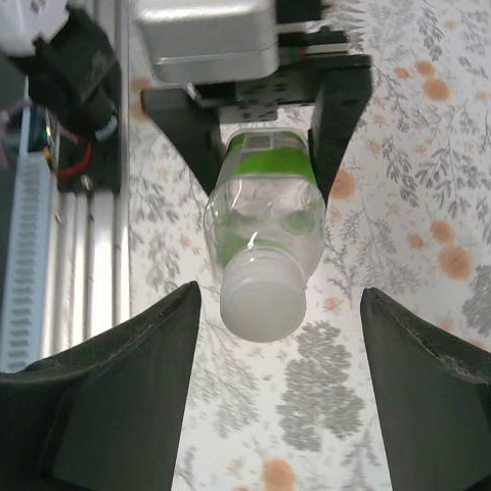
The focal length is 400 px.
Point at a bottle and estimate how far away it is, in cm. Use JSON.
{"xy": [263, 205], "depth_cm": 18.0}
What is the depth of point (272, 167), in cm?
19.7
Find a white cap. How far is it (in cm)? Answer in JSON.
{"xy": [261, 302], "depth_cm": 14.6}
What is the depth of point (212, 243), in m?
0.185
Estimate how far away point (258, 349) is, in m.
0.429
